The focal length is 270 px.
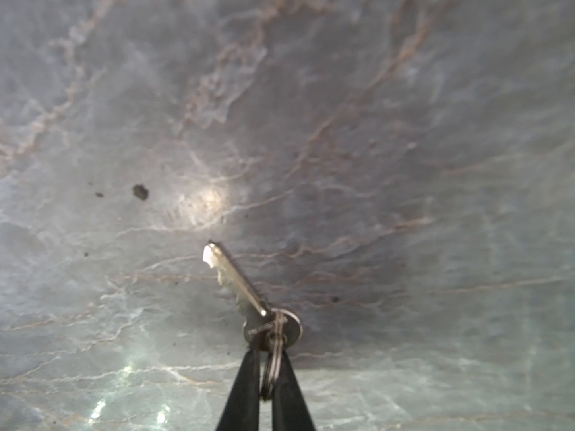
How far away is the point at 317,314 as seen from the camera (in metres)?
0.084

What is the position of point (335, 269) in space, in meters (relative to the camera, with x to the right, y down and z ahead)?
(0.013, 0.014, 0.075)

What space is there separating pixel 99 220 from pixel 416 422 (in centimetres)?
13.2

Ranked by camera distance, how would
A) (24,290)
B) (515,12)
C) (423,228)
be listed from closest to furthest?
(515,12) < (423,228) < (24,290)

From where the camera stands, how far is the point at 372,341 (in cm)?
8.8

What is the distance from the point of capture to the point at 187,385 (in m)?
0.111

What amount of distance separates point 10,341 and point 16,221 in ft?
0.236

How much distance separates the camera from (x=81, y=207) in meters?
0.071

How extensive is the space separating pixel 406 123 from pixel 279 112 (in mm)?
26

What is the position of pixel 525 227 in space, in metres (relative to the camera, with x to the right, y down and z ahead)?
(0.053, 0.002, 0.065)

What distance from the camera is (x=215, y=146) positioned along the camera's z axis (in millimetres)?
60

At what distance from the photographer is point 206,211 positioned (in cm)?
6.8

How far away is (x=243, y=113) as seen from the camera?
0.184ft

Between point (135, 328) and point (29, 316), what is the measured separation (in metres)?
0.045

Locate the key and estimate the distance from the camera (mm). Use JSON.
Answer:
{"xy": [236, 286], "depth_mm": 80}

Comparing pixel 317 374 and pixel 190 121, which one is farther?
pixel 317 374

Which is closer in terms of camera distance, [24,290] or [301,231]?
[301,231]

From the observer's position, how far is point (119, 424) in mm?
138
